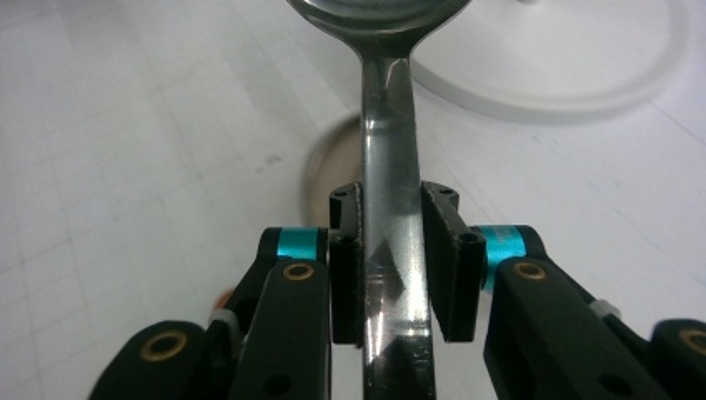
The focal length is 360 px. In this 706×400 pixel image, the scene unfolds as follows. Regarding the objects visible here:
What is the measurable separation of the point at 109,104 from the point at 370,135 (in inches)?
8.28

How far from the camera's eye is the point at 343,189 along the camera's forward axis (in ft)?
0.329

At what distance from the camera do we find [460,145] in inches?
8.09

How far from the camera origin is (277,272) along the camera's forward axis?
6.8 cm

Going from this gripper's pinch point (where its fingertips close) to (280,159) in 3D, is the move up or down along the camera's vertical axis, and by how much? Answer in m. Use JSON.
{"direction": "up", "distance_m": 0.029}

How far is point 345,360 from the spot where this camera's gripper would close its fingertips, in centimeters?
7.8

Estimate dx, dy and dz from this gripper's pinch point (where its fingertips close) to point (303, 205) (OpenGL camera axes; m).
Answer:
(-0.035, 0.003, -0.079)

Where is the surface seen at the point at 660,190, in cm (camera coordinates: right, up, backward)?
(16.1, 0.4, -18.9)

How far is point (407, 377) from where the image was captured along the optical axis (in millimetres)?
72

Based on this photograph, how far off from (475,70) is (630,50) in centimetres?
9.8

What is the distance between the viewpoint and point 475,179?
19.5 centimetres

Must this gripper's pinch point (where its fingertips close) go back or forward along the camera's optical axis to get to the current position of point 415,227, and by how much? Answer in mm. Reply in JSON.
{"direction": "back", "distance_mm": 24}

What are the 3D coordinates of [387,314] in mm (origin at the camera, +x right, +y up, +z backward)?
(7, -25, -79)

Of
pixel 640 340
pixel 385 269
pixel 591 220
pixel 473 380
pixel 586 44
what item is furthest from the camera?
pixel 586 44

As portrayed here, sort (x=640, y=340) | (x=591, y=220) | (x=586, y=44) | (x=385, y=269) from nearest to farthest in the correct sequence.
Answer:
(x=640, y=340), (x=385, y=269), (x=591, y=220), (x=586, y=44)

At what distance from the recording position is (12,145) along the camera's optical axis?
21.7 centimetres

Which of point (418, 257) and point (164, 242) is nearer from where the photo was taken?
point (418, 257)

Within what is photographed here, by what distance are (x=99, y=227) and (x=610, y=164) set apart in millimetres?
277

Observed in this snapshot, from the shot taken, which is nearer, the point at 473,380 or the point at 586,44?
the point at 473,380

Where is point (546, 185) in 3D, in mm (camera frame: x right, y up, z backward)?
(103, 7, -192)

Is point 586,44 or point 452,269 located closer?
point 452,269

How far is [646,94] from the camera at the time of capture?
0.205 metres

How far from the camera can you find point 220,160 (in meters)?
0.206

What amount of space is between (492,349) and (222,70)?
23.3 centimetres

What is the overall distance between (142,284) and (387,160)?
0.146m

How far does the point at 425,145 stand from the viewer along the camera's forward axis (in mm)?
206

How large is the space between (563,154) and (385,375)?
180 mm
